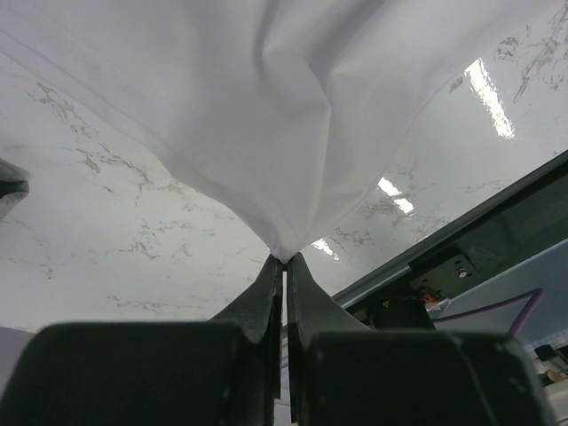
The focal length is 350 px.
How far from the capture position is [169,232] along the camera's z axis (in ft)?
0.906

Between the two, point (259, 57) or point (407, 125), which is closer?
point (259, 57)

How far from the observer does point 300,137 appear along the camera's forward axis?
0.226m

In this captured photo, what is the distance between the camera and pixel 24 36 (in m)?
0.166

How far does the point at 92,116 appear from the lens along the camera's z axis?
0.199 meters

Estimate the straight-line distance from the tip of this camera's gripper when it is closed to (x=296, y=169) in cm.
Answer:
10.3

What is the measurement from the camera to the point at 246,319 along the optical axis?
0.080 metres

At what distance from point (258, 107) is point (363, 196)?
119mm

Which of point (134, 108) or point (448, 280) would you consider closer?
point (134, 108)

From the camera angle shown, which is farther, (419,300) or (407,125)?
(419,300)

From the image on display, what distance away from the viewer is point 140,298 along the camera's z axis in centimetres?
33.0

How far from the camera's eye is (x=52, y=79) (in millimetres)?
181

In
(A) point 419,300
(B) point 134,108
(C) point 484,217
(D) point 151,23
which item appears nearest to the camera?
(D) point 151,23

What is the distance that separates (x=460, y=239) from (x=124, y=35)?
33.8 centimetres

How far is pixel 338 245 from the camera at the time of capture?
1.082 feet

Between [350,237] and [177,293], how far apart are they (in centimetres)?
17.4

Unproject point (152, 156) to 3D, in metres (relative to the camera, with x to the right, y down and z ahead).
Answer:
(-0.089, -0.038, 0.225)

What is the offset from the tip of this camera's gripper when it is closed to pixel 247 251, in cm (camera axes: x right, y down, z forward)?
(-3.6, 1.4, 16.1)

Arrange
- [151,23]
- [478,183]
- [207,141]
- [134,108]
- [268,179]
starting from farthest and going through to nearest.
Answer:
[478,183], [268,179], [207,141], [134,108], [151,23]

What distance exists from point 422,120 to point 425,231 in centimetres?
13.3

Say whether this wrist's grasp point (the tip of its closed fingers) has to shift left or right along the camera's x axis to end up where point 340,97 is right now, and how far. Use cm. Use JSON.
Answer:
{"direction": "right", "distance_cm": 3.3}

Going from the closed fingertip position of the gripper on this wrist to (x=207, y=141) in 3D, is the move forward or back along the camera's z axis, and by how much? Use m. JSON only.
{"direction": "forward", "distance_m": 0.073}

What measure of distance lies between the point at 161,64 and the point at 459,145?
218mm

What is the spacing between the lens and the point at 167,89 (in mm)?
196

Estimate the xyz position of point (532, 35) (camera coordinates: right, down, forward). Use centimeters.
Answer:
(15.2, -11.2, 21.5)

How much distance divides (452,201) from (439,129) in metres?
0.089

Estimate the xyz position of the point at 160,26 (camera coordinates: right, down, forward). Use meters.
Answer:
(-0.065, -0.094, 0.172)
